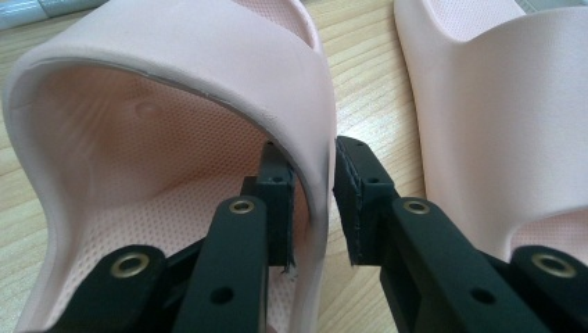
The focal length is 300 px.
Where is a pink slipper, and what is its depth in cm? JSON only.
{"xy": [150, 100], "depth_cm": 14.0}
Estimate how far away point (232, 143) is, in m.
0.148
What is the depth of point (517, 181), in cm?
11.2
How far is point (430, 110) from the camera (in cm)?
16.6
